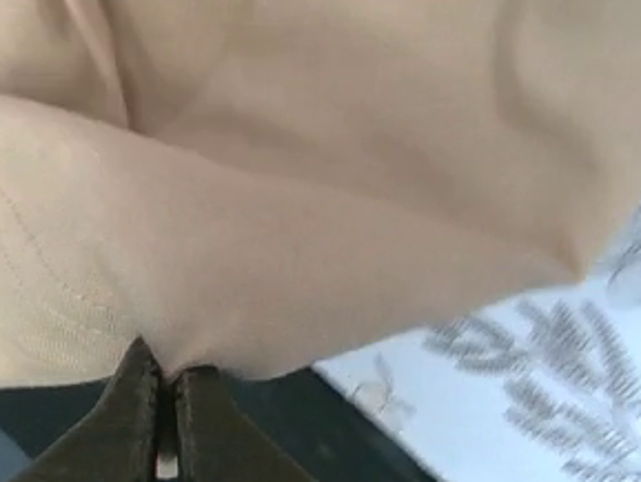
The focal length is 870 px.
| deeper object, the point at <247, 294> vs the point at <380, 34> | The point at <380, 34>. |
| the point at <298, 340> camera range | 15.4 centimetres. |
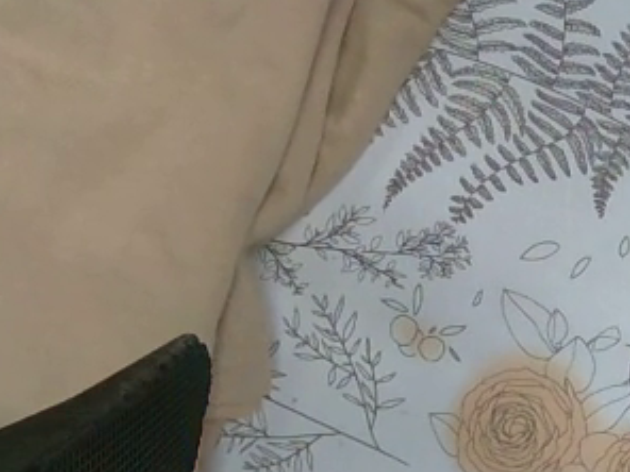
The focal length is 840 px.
| the point at <22, 258> camera range | 25.2 centimetres. |
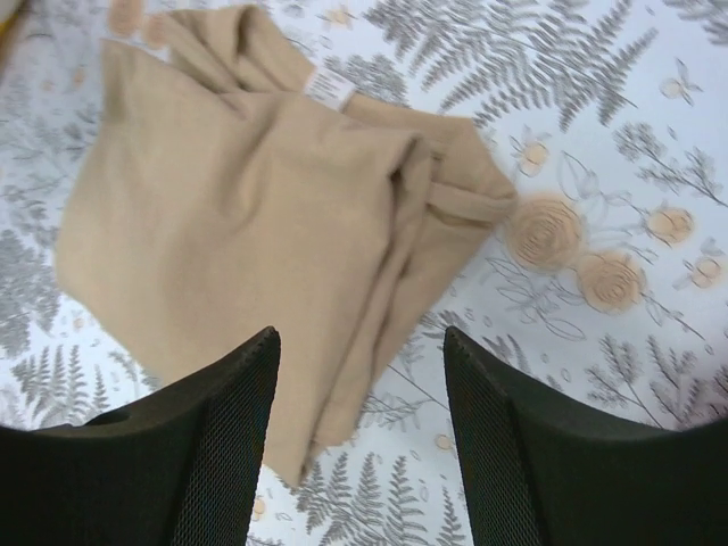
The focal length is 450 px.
| the point at <197, 516> camera range | 7.6 centimetres. |
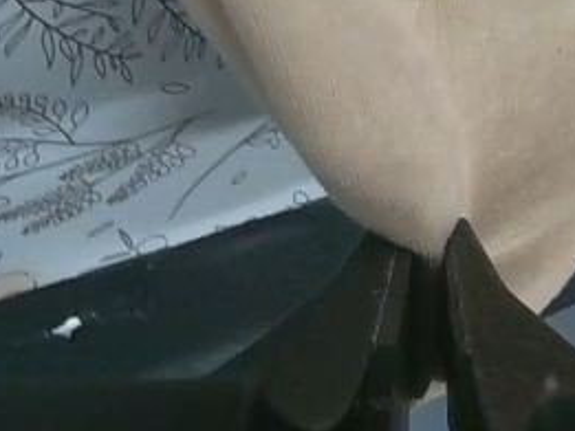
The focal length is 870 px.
| the point at <247, 172> camera range | 19.2 centimetres. |
